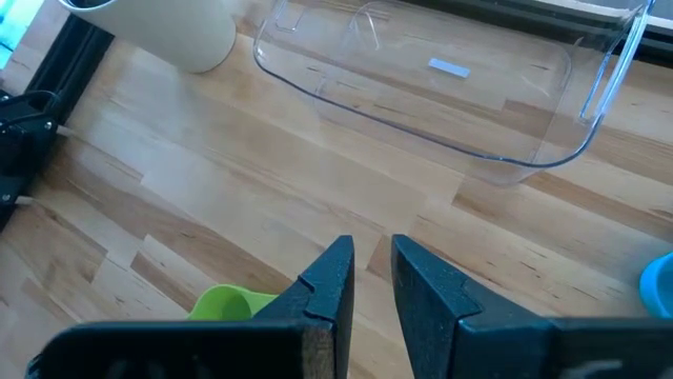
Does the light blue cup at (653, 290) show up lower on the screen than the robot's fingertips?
Yes.
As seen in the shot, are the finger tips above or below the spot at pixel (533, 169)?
The finger tips appear below the spot at pixel (533, 169) in the shot.
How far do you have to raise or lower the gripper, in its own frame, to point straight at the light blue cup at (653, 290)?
Move 9.4 centimeters down.
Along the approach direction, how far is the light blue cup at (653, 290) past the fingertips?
10.3 centimeters or so.
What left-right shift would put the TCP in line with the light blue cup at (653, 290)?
20.8 centimeters to the right, approximately.
